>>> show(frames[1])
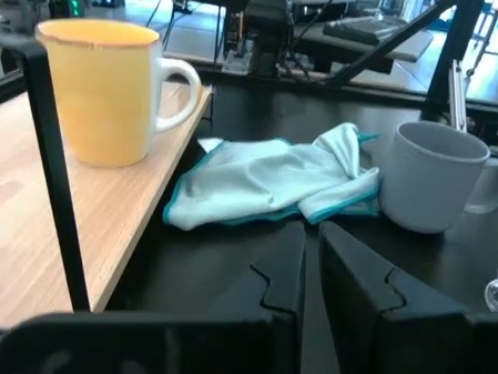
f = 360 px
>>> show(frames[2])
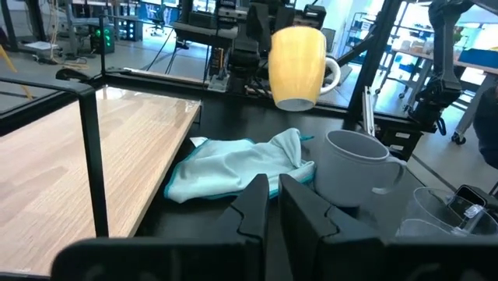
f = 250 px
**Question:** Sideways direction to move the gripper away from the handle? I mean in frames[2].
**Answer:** left

